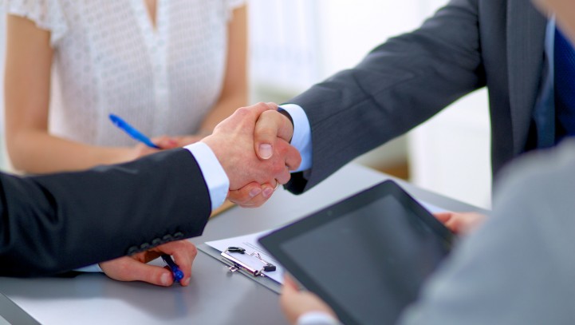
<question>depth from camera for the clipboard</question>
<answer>Approximately 5.1 feet.</answer>
